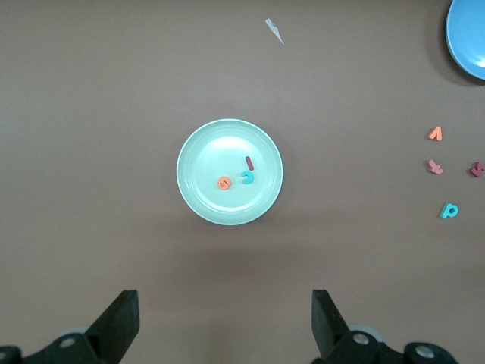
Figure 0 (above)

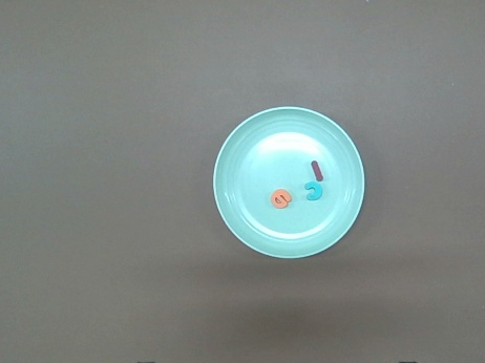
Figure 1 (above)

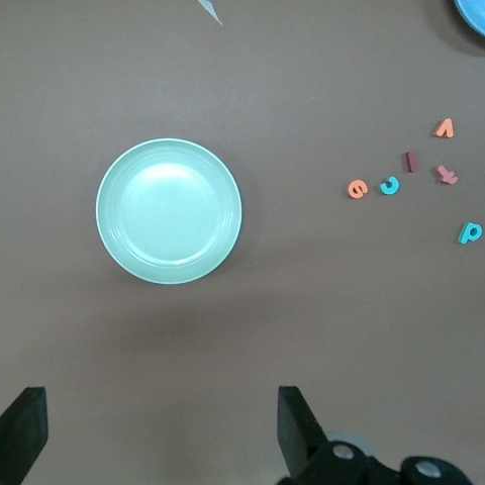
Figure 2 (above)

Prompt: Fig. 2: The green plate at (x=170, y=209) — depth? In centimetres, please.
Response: about 54.7 cm

